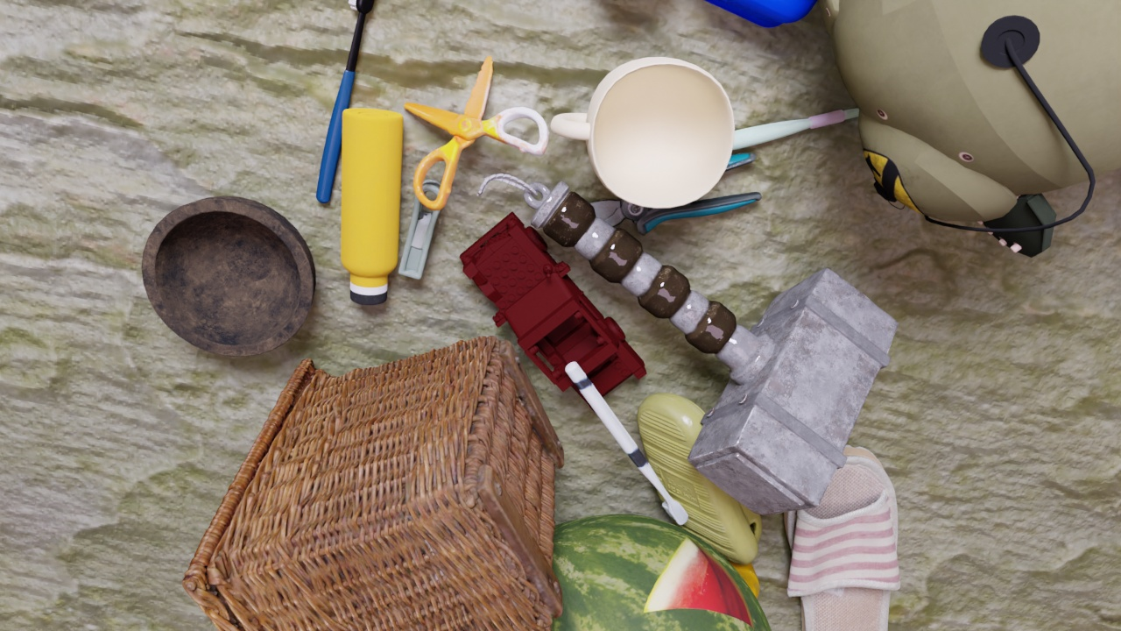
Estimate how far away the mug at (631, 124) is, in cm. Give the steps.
Opposite edges: (605, 76), (712, 189)
Physical size across the view ≈ 10.9 cm
Size in the image = √((712 - 605)² + (189 - 76)²) = 156 px
Focal length ≈ 800 px
Distance from the camera = focal length × physical size / size in the image = 800 × 10.9 / 156 = 55.9 cm
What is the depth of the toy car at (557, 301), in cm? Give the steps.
Opposite edges: (481, 236), (611, 391)
Physical size across the view ≈ 16.0 cm
Size in the image = √((611 - 481)² + (391 - 236)²) = 202 px
Distance from the camera = focal length × physical size / size in the image = 800 × 16.0 / 202 = 63.4 cm
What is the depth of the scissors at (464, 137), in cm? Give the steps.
Opposite edges: (414, 193), (544, 121)
Physical size across the view ≈ 10.5 cm
Size in the image = √((544 - 414)² + (193 - 121)²) = 149 px
Distance from the camera = focal length × physical size / size in the image = 800 × 10.5 / 149 = 56.4 cm
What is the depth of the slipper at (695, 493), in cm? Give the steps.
Opposite edges: (654, 393), (745, 564)
Physical size across the view ≈ 16.6 cm
Size in the image = √((745 - 654)² + (564 - 393)²) = 194 px
Distance from the camera = focal length × physical size / size in the image = 800 × 16.6 / 194 = 68.5 cm
